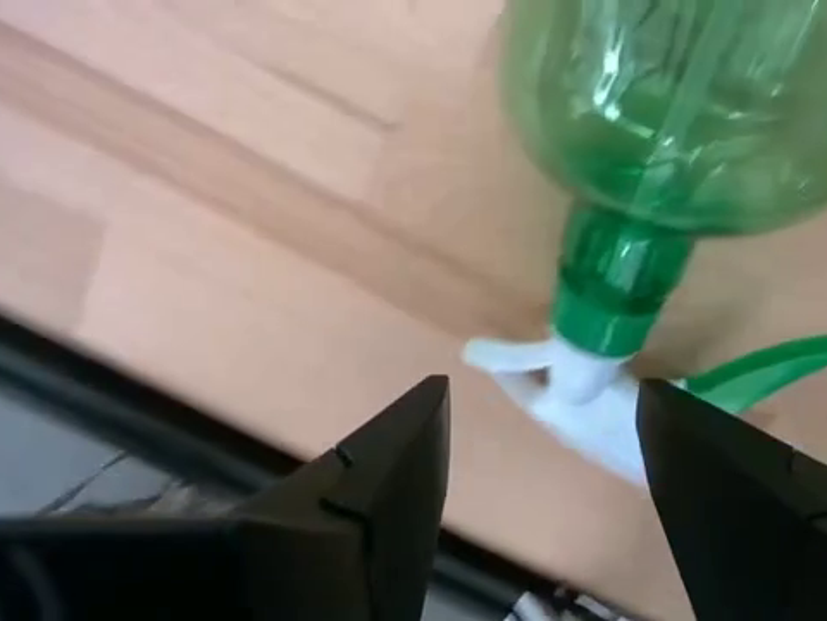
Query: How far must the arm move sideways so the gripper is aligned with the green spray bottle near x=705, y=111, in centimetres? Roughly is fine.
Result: right: 4 cm
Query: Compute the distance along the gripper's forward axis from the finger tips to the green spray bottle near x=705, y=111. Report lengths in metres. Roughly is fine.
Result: ~0.04 m
